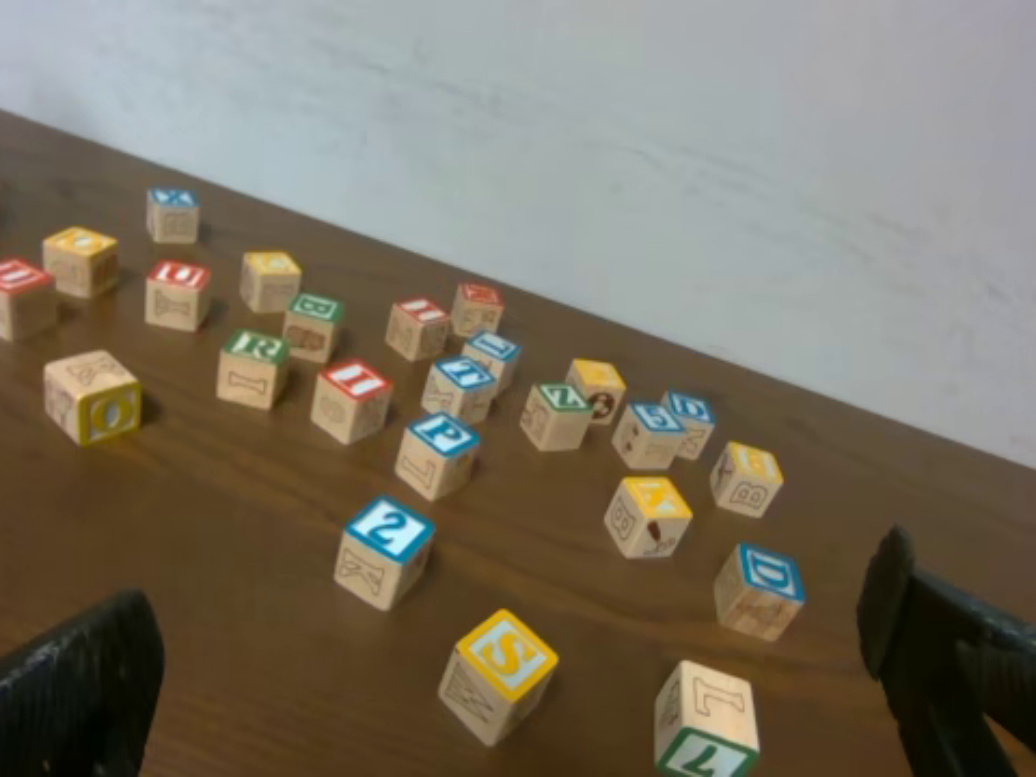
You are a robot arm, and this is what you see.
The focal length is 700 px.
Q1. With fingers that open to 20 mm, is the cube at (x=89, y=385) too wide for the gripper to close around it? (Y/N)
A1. Y

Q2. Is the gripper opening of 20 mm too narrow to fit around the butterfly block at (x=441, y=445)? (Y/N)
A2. Y

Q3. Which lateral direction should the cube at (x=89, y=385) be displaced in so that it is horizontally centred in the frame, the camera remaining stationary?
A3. Right

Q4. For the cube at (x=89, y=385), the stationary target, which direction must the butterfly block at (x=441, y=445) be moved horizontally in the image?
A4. Left

